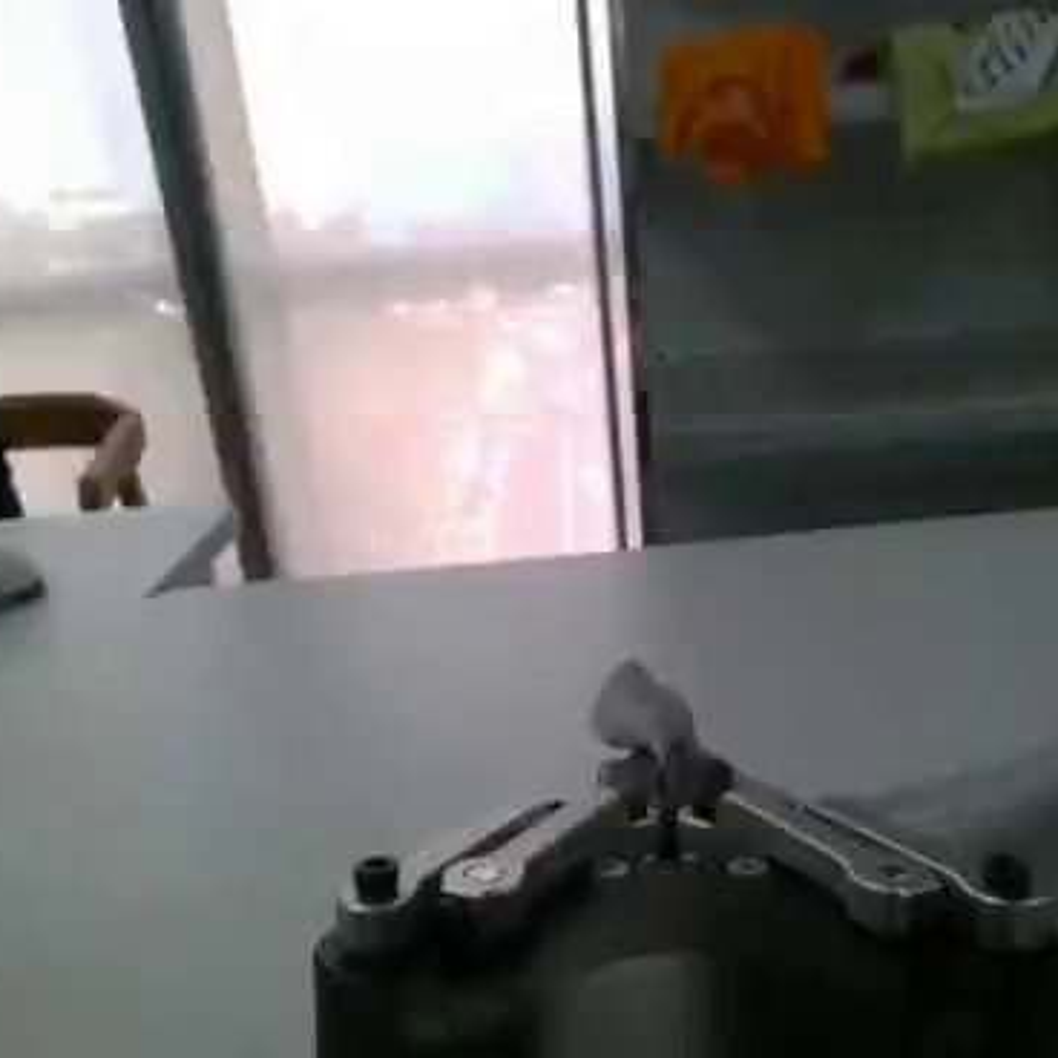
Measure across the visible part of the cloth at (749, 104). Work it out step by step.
True size ≈ 17.8 cm
Edge pixels: (659, 104), (826, 104)
Size in the image = 826 − 659 = 167 px
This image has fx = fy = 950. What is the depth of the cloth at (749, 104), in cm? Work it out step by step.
Distance = focal length × true size / size in the image = 950 × 17.8 / 167 = 101.3 cm
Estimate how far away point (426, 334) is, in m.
1.662
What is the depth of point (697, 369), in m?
1.390
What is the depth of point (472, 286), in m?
1.632
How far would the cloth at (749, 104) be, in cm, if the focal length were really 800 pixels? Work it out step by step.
Distance = focal length × true size / size in the image = 800 × 17.8 / 167 = 85.3 cm
